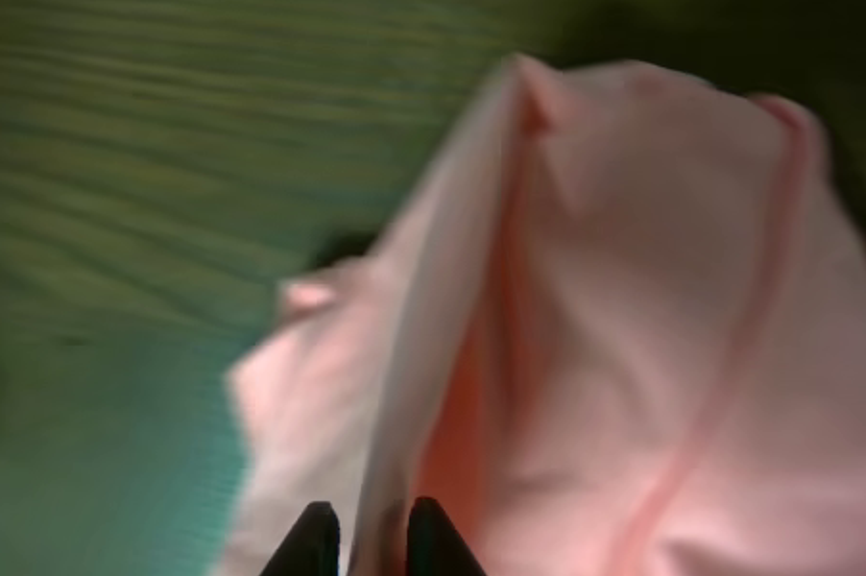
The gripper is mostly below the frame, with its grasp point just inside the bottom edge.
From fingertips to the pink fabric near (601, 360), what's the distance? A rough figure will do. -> 9 cm
